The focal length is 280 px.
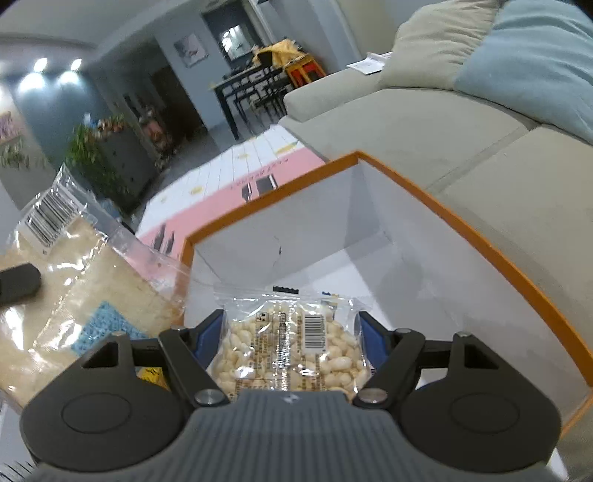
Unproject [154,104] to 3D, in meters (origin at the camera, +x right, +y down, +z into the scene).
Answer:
(-2.739, -2.840, 4.460)

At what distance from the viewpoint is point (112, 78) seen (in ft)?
11.49

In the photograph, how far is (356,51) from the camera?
200.7 centimetres

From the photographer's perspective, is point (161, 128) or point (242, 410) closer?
point (242, 410)

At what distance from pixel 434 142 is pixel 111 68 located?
216.42 inches

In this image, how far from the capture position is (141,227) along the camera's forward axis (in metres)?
0.79

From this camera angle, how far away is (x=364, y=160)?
25.7 cm

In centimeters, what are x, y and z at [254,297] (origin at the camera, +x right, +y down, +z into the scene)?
(-1.9, 2.4, 13.1)

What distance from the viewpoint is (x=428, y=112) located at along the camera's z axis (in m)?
0.53

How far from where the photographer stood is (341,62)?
207.2 cm

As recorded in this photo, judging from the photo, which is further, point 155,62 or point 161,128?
point 161,128

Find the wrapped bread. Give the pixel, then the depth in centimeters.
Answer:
[85, 289], 10.4 centimeters

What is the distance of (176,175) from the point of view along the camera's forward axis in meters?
3.11

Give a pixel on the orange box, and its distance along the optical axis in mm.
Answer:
(481, 241), 126 mm

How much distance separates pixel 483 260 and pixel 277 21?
3949mm

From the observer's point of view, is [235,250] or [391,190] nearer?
[391,190]

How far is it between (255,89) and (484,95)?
12.256 feet

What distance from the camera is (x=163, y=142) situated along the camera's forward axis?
4.68 m

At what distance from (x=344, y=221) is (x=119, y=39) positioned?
4.82 m
